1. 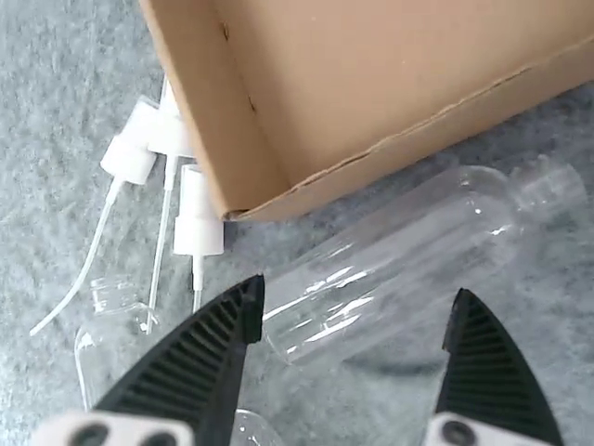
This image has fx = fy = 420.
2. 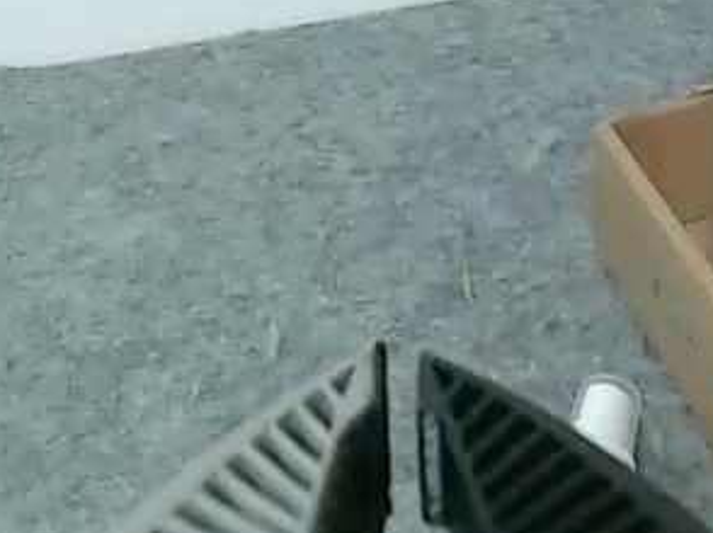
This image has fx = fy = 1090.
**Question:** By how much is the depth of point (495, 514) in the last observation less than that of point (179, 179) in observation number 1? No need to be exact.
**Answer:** 111 mm

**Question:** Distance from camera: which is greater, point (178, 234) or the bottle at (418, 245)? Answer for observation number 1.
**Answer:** point (178, 234)

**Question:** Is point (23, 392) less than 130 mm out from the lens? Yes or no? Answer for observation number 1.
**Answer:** no

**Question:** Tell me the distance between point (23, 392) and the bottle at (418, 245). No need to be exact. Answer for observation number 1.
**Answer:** roughly 262 mm

